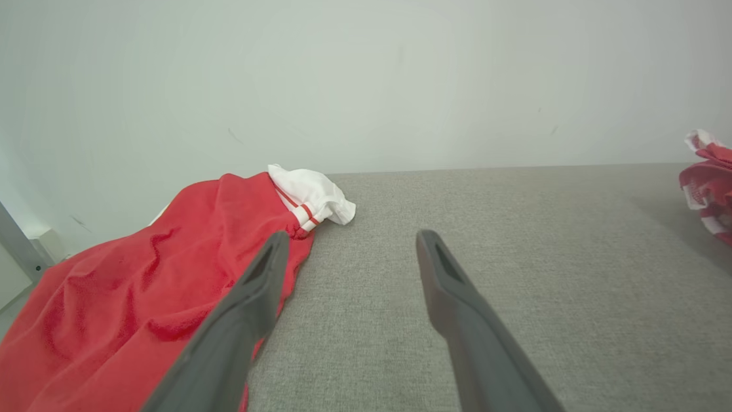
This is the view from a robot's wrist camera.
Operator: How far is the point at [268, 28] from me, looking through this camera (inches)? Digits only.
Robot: 20.6
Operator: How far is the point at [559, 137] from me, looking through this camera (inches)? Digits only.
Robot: 22.9
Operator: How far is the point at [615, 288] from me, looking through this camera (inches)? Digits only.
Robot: 9.0
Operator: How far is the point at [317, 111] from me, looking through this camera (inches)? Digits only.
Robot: 22.7
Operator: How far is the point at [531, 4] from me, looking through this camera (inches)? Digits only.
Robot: 19.4
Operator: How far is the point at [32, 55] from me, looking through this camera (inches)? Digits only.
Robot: 21.6
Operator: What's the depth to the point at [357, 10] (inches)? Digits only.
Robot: 19.9
